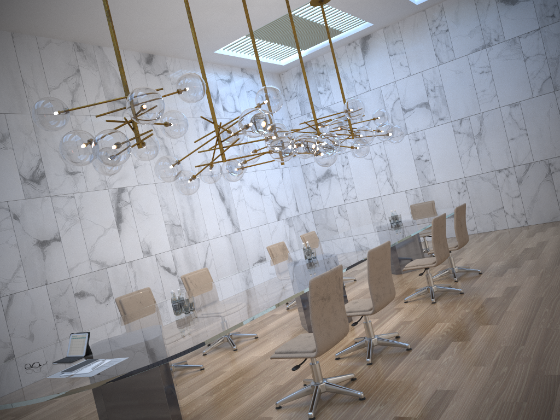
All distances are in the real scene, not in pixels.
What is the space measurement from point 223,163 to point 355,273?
4.42m

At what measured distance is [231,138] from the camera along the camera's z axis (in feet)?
18.4

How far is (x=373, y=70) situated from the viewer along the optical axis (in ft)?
37.3

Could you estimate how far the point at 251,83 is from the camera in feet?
38.6

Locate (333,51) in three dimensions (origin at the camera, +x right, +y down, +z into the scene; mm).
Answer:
(841, -2506, 7650)

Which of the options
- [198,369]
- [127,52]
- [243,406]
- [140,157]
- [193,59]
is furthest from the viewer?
[193,59]

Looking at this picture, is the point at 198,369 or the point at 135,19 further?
the point at 135,19

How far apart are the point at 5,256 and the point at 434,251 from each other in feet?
18.4

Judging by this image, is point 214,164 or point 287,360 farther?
point 214,164

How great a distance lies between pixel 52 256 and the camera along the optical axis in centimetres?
704

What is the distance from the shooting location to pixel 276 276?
5.15 meters

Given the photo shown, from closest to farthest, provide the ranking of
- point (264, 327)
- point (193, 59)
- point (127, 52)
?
point (264, 327) → point (127, 52) → point (193, 59)

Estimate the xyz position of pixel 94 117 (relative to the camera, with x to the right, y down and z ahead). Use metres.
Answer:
(-3.08, -1.53, 8.05)

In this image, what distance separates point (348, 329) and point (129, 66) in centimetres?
696

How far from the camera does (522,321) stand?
4.48 m

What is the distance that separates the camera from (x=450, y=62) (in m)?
10.4

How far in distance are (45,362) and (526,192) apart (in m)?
9.38

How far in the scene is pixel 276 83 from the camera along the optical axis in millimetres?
12669

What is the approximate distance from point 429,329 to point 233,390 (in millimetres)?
2026

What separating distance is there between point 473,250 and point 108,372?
736 centimetres

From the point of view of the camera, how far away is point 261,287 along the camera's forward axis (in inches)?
183

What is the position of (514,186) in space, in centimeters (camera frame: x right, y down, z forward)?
(484, -48, 1001)
